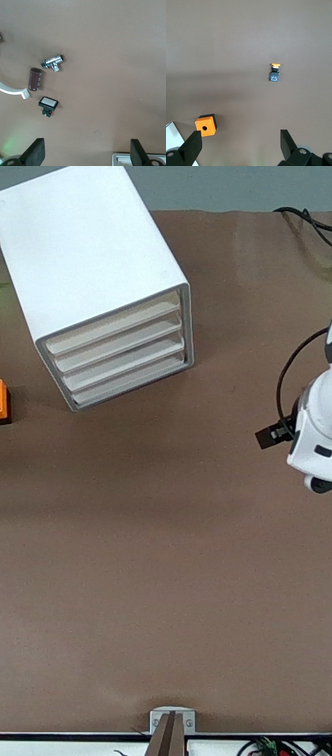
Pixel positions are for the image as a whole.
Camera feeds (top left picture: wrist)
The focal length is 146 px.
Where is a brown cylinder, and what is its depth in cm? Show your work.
Location: (35, 79)
Edges: (33, 91), (36, 68)
Span in the image = √((36 − 33)² + (91 − 68)²) = 23 px
Physical span ≈ 6.7 cm
Depth = focal length × physical span ÷ span in the image = 146 × 6.7 ÷ 23 = 42.5 cm
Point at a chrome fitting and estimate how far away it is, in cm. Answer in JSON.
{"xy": [53, 62], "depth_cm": 37.8}
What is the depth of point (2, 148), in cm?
57.1
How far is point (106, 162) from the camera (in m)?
0.55
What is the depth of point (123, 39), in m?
0.36
